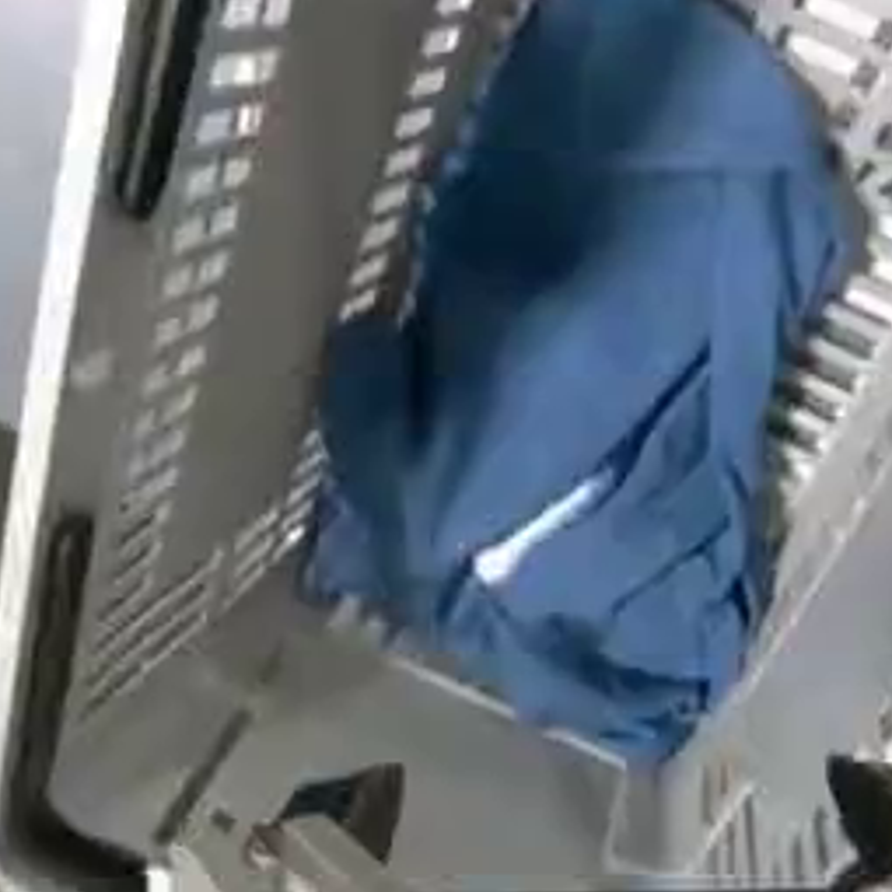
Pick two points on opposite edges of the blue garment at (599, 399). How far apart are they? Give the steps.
Actual size ≈ 27.3 cm
Opposite edges: (446, 653), (792, 82)
Apparent size = √((792 − 446)² + (653 − 82)²) = 668 px
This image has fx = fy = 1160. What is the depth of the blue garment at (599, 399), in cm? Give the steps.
Depth = focal length × actual size ÷ apparent size = 1160 × 27.3 ÷ 668 = 47.4 cm
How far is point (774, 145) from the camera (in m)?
0.415
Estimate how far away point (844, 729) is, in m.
0.416
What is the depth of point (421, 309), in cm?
46.7
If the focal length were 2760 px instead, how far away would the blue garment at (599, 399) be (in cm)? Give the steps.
Depth = focal length × actual size ÷ apparent size = 2760 × 27.3 ÷ 668 = 112.8 cm
